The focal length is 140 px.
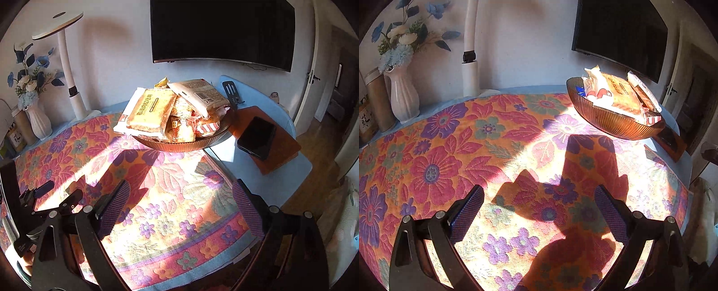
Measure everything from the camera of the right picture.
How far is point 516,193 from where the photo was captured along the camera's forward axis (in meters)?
0.160

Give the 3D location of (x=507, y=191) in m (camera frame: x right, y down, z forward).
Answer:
(-0.038, 0.053, 0.162)

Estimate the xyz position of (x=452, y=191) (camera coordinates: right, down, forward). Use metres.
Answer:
(-0.110, 0.056, 0.147)

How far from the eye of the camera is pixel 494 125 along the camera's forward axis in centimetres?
25.7

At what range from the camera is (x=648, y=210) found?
0.469 ft

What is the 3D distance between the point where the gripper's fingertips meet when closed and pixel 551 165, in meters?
0.074

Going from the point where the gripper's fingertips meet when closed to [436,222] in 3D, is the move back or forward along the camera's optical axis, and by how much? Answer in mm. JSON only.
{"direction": "back", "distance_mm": 76}

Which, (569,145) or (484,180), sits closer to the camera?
(484,180)

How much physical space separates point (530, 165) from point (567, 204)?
7.6cm

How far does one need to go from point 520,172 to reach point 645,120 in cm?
22.4

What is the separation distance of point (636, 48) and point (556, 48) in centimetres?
44.0

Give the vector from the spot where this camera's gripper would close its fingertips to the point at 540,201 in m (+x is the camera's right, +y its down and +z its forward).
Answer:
(0.002, 0.029, 0.026)

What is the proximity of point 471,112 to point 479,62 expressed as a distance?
21.4 cm

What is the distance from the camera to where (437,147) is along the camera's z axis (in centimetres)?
19.8

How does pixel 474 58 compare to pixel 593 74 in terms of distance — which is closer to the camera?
pixel 593 74

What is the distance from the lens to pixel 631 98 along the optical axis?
0.191m

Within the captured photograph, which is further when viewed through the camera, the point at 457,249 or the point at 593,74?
the point at 593,74

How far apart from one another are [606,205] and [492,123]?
24.1 cm

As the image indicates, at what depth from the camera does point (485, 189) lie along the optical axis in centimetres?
15.7

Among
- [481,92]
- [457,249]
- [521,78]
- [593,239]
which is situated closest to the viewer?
[457,249]

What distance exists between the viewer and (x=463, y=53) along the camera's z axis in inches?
11.74

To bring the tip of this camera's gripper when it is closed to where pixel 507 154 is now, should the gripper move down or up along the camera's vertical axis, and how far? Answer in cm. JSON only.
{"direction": "up", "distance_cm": 2.4}

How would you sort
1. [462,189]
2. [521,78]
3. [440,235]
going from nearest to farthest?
[440,235] < [462,189] < [521,78]

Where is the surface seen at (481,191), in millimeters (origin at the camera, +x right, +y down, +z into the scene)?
(-47, 36, 104)

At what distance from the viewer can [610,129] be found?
233mm

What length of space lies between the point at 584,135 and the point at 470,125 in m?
0.226

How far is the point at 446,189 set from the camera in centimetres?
14.7
